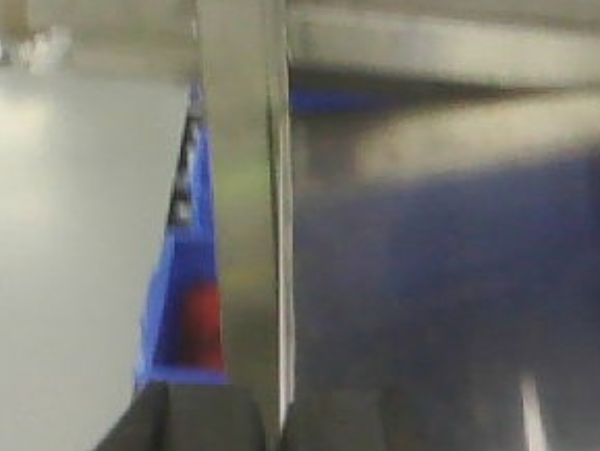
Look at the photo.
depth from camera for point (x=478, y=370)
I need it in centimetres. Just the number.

40.3

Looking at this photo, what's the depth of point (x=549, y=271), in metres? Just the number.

0.485

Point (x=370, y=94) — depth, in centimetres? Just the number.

76.8

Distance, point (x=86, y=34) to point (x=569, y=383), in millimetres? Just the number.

499

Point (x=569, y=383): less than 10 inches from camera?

No.

